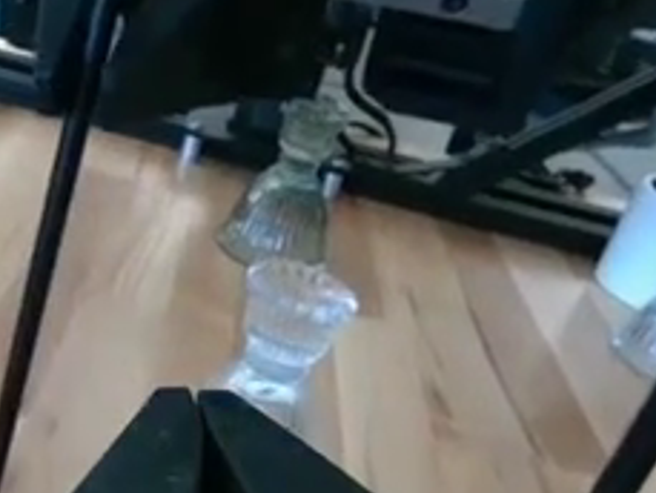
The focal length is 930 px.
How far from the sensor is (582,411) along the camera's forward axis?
52.9 centimetres

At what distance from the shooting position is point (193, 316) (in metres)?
0.487

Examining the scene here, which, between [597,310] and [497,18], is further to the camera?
[597,310]

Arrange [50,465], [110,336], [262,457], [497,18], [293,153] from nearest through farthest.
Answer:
[262,457], [497,18], [50,465], [110,336], [293,153]

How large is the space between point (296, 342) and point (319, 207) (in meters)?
0.269

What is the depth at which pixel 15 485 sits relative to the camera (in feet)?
1.060

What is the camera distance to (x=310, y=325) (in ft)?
1.071

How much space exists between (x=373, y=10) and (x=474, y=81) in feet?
0.100

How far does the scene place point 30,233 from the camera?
511mm

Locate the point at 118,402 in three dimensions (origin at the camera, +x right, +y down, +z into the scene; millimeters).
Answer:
(-90, 68, 393)

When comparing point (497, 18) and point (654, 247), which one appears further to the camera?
point (654, 247)

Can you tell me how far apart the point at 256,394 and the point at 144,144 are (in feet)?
1.332

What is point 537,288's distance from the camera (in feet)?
2.220

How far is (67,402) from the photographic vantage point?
38.0cm

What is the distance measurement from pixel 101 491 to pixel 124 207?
1.725 ft

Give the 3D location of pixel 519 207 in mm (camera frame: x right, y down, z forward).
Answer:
(140, -28, 762)

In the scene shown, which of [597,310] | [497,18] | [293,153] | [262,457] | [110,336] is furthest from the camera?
[597,310]

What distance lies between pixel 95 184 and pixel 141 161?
0.230 ft

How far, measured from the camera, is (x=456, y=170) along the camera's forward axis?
74.5cm

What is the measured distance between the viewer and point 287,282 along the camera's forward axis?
13.05 inches

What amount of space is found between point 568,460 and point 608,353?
14.8 cm

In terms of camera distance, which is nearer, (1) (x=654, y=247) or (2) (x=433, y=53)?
(2) (x=433, y=53)

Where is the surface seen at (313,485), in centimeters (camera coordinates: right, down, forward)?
(-0.1, 2.0, 8.0)
